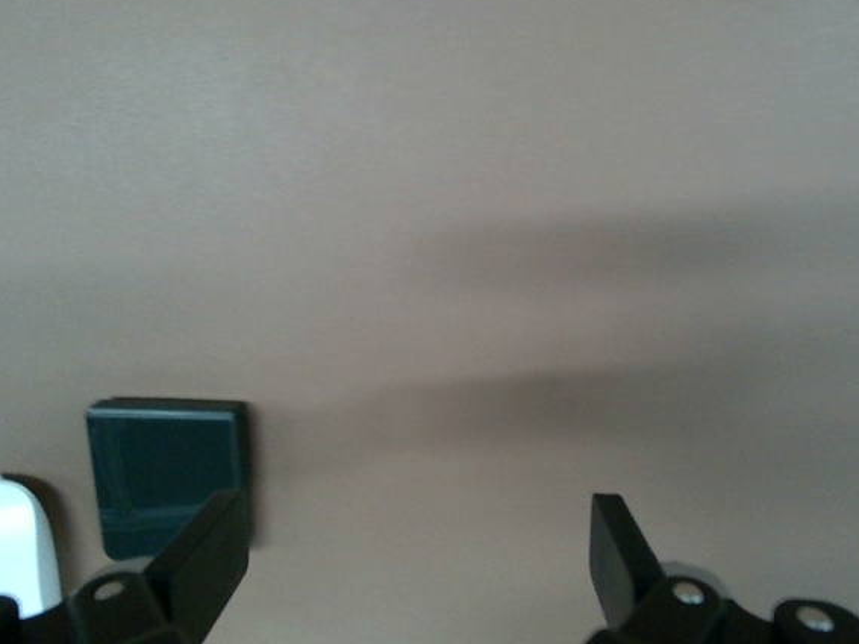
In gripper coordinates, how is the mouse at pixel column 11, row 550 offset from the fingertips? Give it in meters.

0.213 left, 0.082 down, 0.119 forward

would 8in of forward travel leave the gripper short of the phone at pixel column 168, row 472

no

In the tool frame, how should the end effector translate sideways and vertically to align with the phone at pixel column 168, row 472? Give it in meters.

0.132 left, 0.041 down

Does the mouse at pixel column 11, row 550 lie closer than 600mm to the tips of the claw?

yes

